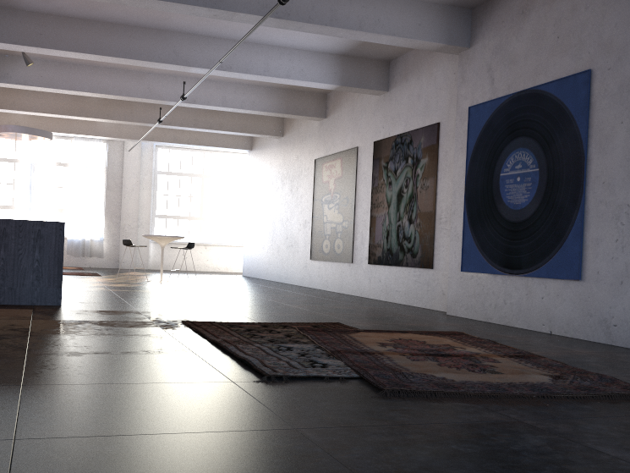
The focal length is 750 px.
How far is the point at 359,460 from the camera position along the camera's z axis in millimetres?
2685

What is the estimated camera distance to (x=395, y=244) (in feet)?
39.3

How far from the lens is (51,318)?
23.2 ft

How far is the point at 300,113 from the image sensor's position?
15096mm

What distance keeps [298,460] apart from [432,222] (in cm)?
848

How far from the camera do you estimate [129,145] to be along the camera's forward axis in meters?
22.1

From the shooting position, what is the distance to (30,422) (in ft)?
9.89

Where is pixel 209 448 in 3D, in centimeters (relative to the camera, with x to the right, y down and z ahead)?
(-39, 79, 275)

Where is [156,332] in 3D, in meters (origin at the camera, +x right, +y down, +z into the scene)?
(-1.34, 0.82, 6.32)

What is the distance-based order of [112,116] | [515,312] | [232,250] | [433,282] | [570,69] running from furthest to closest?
[232,250] > [112,116] > [433,282] > [515,312] > [570,69]

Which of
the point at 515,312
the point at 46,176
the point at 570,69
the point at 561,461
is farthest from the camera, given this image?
the point at 46,176

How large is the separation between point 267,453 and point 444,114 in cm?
865

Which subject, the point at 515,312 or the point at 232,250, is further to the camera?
the point at 232,250

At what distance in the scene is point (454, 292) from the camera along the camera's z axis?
9.78 meters

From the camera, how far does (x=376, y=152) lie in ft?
42.2

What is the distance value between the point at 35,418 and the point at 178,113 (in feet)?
48.0

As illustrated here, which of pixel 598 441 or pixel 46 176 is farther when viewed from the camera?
pixel 46 176

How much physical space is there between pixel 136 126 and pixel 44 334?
1447 cm

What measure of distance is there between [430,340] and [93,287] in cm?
752

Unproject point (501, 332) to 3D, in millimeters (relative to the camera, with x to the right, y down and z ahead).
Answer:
(1953, 1000, 7823)

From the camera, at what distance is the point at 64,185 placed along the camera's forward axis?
21.7 meters

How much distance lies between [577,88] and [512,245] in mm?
1891

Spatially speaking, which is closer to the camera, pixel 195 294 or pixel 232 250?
pixel 195 294
